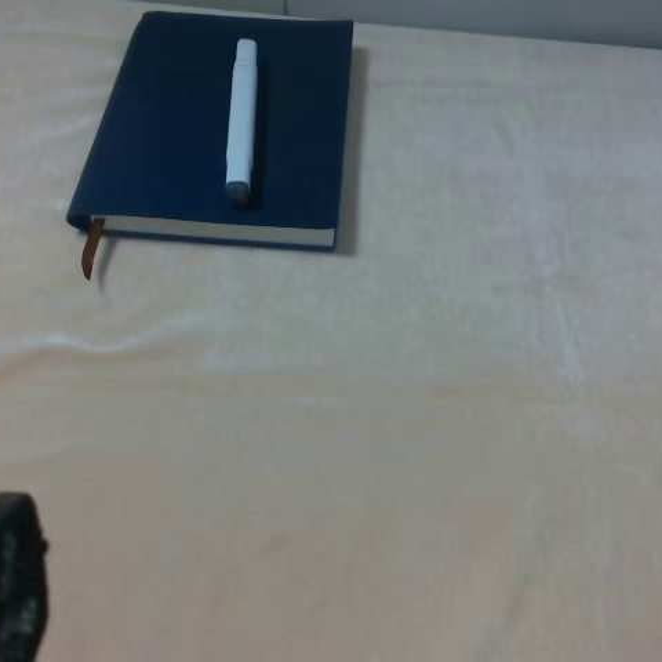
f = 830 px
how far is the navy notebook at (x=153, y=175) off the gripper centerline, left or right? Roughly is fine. 11 cm to the left
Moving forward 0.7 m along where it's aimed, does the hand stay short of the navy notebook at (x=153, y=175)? no
